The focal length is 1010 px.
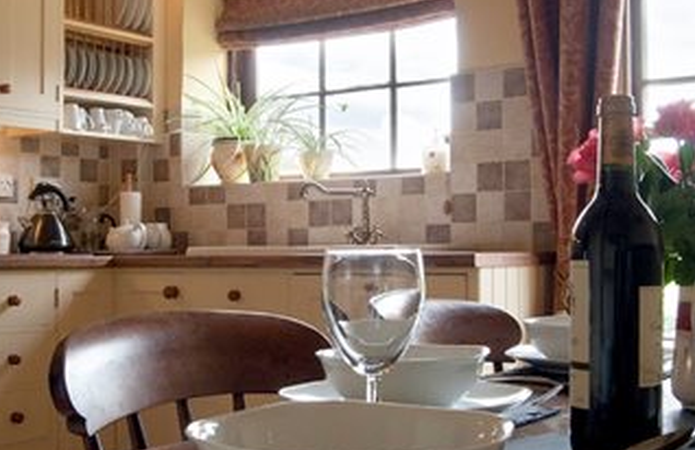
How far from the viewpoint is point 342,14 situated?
442cm

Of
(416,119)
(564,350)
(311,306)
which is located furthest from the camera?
(416,119)

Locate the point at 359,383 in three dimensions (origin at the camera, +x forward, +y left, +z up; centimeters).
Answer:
(102, -1, -16)

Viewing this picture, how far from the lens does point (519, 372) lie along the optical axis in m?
1.48

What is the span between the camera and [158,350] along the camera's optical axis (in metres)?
1.30

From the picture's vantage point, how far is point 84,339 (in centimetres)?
116

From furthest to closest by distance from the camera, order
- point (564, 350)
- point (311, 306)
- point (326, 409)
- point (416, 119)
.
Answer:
1. point (416, 119)
2. point (311, 306)
3. point (564, 350)
4. point (326, 409)

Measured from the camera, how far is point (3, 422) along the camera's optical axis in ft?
11.5

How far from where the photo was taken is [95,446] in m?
1.09

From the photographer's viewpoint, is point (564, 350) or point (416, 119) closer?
point (564, 350)

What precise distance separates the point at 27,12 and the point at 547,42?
6.55 ft

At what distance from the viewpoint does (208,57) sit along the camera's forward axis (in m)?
4.78

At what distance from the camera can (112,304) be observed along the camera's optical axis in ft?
12.8

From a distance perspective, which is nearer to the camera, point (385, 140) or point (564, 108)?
point (564, 108)

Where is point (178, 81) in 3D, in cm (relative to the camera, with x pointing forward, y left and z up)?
(461, 77, 65)

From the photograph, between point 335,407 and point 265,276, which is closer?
point 335,407

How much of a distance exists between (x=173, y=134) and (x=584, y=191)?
6.63ft

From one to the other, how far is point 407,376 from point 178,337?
441mm

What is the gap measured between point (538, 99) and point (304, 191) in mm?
1126

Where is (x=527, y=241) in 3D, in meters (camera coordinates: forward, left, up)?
(3.66, -0.64, -0.06)

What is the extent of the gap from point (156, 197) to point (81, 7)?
913 mm

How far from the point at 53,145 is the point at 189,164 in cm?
61

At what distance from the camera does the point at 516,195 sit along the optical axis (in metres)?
3.69
